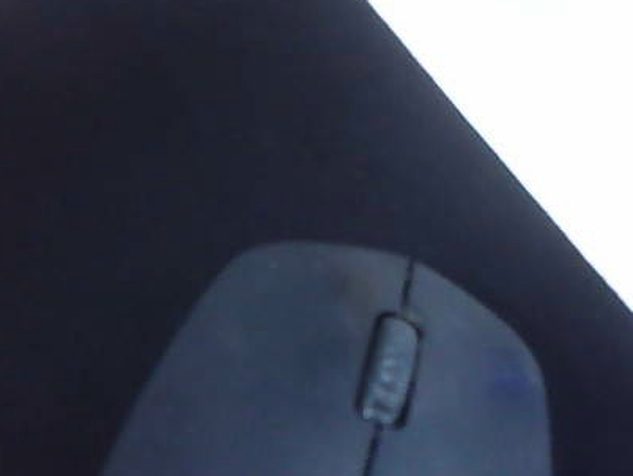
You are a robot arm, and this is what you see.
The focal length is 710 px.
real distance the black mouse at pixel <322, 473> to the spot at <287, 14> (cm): 9.4
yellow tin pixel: no yellow tin in view
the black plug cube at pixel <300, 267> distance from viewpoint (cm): not found
